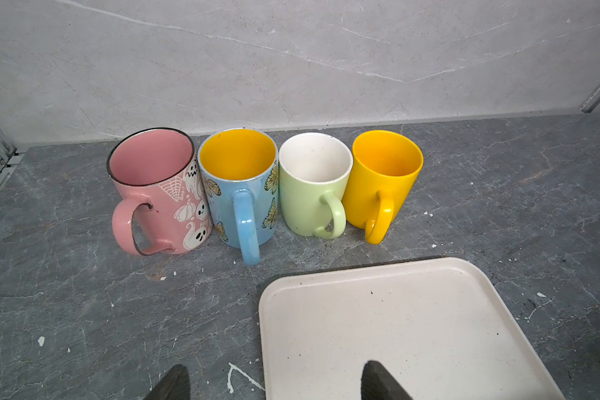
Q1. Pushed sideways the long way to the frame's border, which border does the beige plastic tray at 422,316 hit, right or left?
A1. left

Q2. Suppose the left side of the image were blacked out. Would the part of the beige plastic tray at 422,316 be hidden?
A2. no

